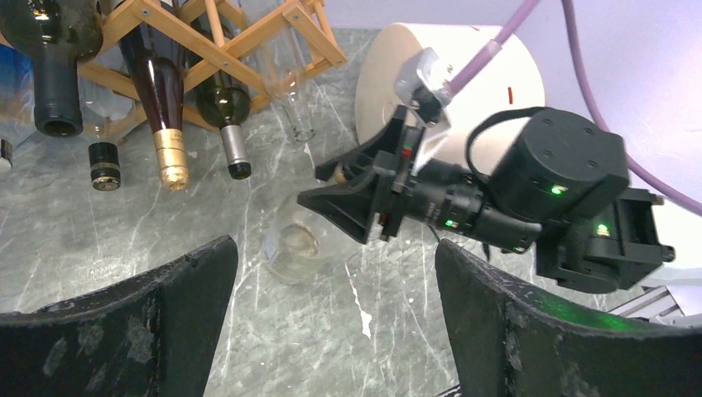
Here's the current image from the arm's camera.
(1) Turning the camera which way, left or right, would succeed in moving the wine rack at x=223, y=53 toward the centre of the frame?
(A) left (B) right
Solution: (A)
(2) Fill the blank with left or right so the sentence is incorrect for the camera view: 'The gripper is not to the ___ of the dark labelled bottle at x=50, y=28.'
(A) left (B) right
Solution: (B)
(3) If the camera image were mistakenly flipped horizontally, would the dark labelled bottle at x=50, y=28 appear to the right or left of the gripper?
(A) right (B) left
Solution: (A)
